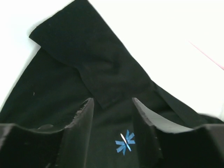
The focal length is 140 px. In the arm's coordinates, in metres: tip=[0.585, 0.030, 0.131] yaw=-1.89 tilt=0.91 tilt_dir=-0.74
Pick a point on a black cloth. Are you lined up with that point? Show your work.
Black cloth: pixel (70, 52)
Spot straight below the gripper: (85, 91)
Gap right in the picture: about -0.024 m
Gap up in the picture: about 0.065 m
Picture right, in the arm's axes = (cos(yaw), sin(yaw)) = (cos(-1.89), sin(-1.89)) = (-0.314, -0.949)
Picture up, in the arm's axes = (-sin(yaw), cos(yaw)) = (0.949, -0.314)
Move = gap right * picture right + gap up * picture up = -0.024 * (-0.314, -0.949) + 0.065 * (0.949, -0.314) = (0.069, 0.002) m
Target = tip + move = (0.585, 0.030) + (0.069, 0.002) = (0.654, 0.032) m
Length of the move = sqrt(0.069^2 + 0.002^2) = 0.069 m
Lined up (within 0.02 m)? 0.069 >= 0.02, so no
